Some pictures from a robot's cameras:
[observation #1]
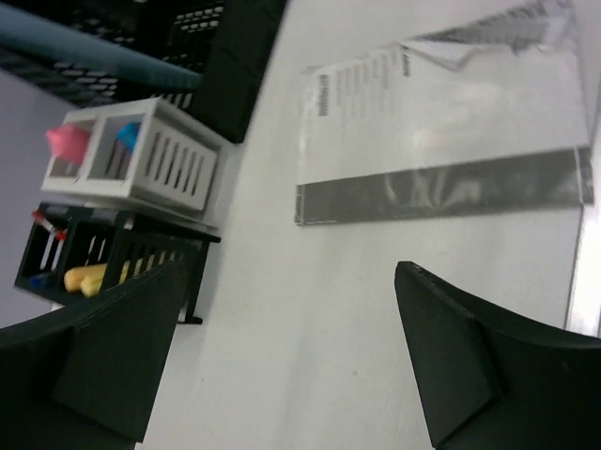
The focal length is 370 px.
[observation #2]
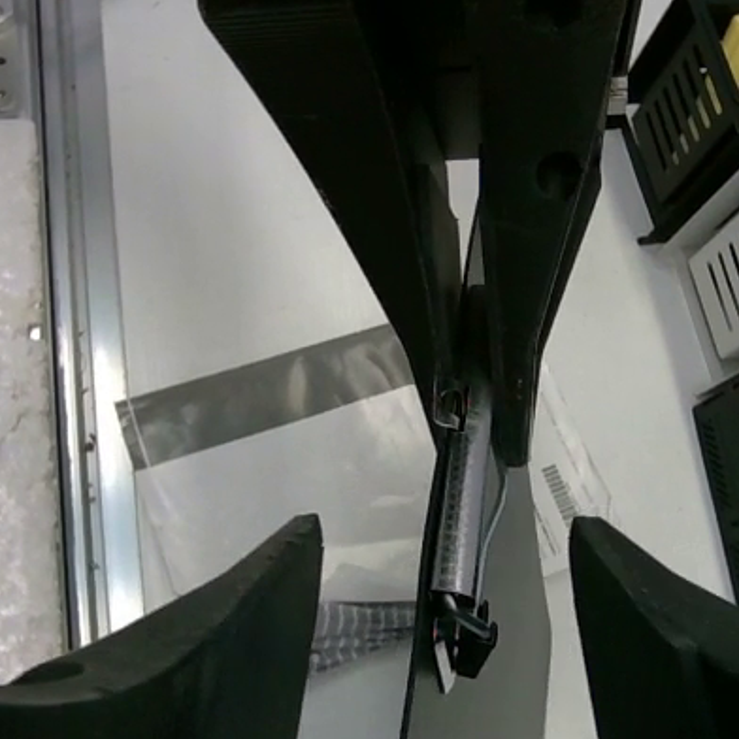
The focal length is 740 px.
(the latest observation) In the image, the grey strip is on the left.
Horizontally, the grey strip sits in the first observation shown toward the right.
